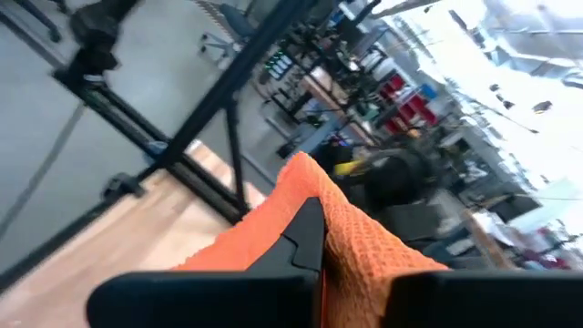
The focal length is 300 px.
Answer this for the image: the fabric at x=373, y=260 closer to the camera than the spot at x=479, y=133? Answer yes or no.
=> Yes
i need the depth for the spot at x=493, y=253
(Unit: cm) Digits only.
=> 157.2
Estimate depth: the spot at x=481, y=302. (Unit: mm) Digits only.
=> 35
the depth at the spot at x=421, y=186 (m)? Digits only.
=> 0.318
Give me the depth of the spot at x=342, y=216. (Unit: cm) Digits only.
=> 8.5
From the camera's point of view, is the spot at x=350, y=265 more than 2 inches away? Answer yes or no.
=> Yes
